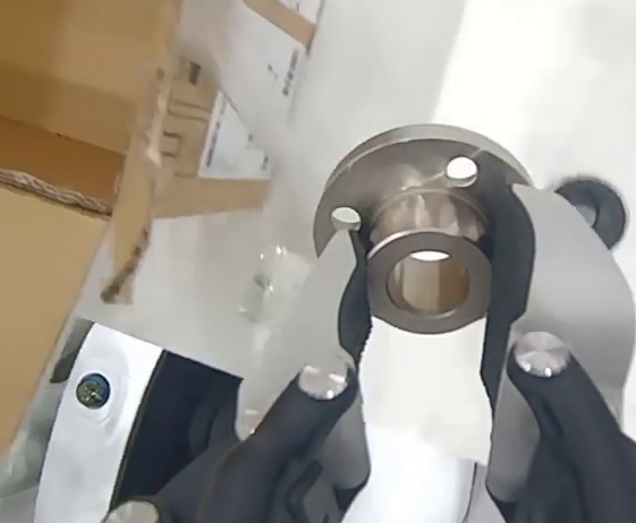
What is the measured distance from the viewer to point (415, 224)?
4.78 inches

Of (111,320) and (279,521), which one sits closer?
(279,521)

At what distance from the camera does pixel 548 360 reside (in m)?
0.077

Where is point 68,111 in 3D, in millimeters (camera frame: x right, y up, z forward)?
(-198, 120, 469)

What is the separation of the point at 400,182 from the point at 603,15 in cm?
29.8

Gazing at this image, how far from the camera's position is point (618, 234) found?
0.284 metres

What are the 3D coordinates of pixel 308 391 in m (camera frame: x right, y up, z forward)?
(-0.002, -0.021, 0.091)

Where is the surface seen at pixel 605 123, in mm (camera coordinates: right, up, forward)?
(191, 95, 334)

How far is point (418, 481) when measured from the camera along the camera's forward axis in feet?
2.252

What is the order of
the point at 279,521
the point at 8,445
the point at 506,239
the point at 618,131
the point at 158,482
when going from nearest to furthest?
the point at 279,521
the point at 506,239
the point at 8,445
the point at 618,131
the point at 158,482

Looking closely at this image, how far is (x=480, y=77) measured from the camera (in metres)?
0.362

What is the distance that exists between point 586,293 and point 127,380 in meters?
0.771

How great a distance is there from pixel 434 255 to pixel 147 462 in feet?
2.554

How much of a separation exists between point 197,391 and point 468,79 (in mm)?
642

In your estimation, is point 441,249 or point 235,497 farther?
point 441,249

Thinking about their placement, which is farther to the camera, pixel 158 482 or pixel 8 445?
pixel 158 482

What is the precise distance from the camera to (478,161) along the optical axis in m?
0.120

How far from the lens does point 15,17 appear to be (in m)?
0.474

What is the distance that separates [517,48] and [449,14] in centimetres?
5.4

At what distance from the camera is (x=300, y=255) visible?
0.428 meters

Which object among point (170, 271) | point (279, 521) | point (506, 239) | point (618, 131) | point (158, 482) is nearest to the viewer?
point (279, 521)

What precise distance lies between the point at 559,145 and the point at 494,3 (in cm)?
10.9

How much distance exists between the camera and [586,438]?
72mm
